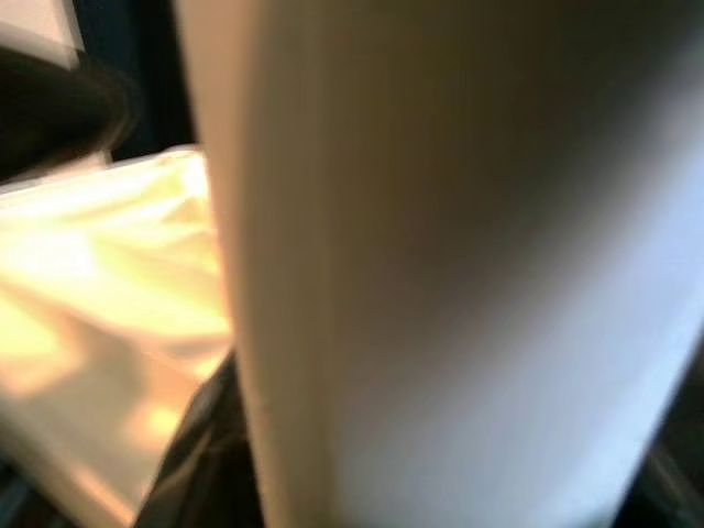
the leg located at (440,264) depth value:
47 mm
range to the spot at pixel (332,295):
50 mm
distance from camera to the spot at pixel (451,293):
48 mm
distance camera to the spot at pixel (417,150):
43 mm
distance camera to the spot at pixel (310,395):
56 mm
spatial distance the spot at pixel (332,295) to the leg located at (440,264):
12 mm
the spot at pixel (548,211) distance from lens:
46 mm
